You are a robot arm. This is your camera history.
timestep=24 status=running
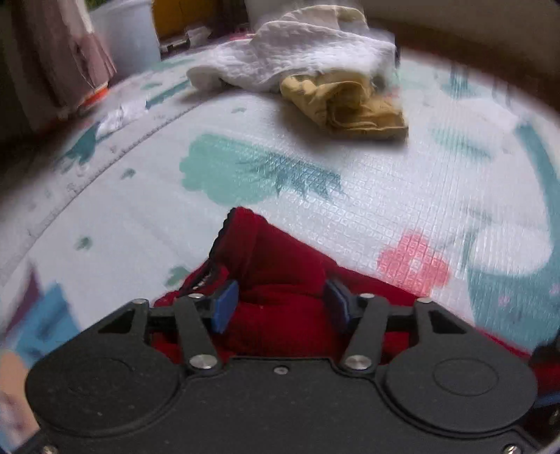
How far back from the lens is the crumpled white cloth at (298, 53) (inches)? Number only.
15.2
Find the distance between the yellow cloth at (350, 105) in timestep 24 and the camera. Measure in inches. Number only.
10.4
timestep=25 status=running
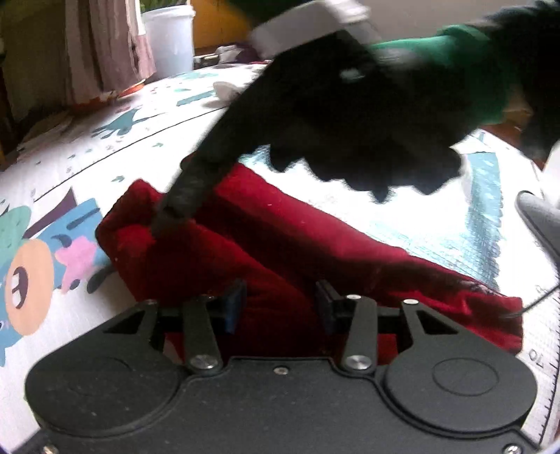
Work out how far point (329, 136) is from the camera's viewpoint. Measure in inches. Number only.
4.8
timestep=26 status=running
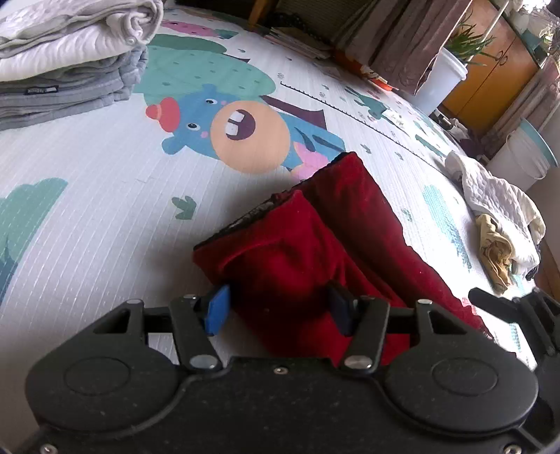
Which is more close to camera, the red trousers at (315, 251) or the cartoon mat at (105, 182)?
red trousers
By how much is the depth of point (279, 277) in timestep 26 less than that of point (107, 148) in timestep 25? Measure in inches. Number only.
12.3
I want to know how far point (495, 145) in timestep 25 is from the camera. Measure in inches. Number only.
20.0
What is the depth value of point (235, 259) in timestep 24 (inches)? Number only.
5.4
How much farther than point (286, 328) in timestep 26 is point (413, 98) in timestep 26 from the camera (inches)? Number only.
36.0
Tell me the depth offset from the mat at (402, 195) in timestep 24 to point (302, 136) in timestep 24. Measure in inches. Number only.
3.0
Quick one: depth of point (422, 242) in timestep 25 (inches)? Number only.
10.1
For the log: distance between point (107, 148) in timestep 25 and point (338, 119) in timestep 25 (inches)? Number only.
20.7
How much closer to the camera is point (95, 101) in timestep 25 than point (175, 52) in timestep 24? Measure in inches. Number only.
10.1
